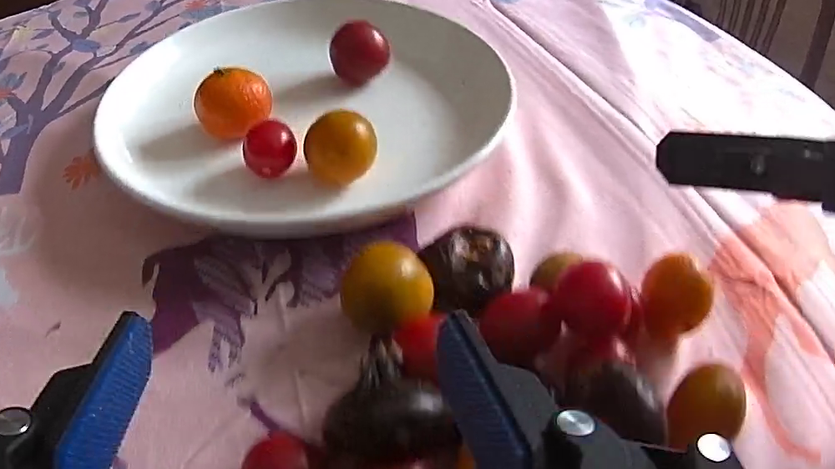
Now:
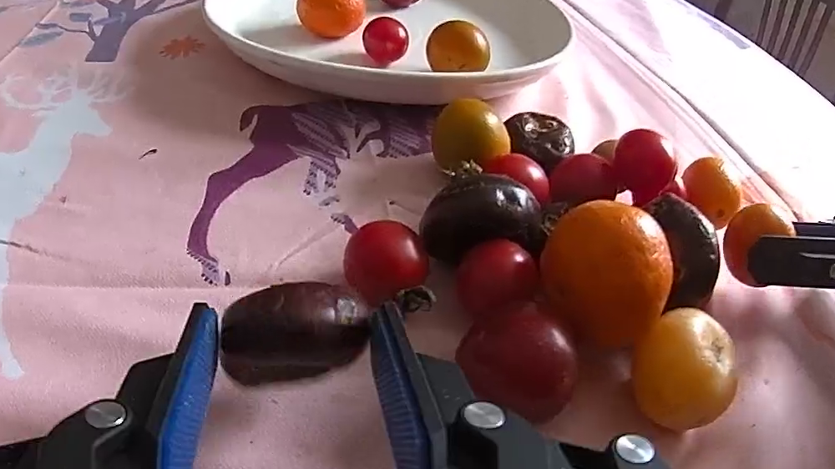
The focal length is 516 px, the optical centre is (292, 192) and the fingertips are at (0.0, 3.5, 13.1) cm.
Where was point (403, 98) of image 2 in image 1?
[310, 231]
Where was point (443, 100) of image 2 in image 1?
[360, 225]
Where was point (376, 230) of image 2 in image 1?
[270, 449]
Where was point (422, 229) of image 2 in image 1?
[324, 436]
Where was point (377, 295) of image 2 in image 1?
out of view
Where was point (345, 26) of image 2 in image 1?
[248, 125]
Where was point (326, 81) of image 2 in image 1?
[219, 229]
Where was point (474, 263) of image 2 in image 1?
out of view
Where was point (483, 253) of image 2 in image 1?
out of view
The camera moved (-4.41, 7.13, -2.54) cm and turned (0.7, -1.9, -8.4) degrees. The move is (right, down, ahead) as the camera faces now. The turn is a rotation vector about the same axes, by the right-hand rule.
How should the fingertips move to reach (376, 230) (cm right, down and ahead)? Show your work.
Same point in image 1: (270, 449)
Lens distortion: too large to triangulate
Depth by eye ≈ 17.4 cm
Right of the camera = (x - centre x) × depth / focal length = (376 - 292) × 17.4 / 516 = 2.8 cm
Down from the camera = (y - centre y) × depth / focal length = (230 - 192) × 17.4 / 516 = 1.3 cm
Offset = (right, down, depth) - fingertips = (2.8, 1.3, 17.4) - (0.0, 3.5, 13.1) = (2.8, -2.2, 4.3) cm
If I closed now, would that point be between the fingertips? no
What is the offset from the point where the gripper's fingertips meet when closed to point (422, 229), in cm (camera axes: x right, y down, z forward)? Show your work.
Same point in image 1: (324, 436)
Lens distortion: too large to triangulate
Depth by eye ≈ 18.5 cm
Right of the camera ≈ 4.8 cm
Down from the camera ≈ 1.4 cm
Offset = (right, down, depth) - fingertips = (4.8, 1.4, 18.5) - (0.0, 3.5, 13.1) = (4.8, -2.1, 5.4) cm
If I closed now, would that point be between the fingertips? no
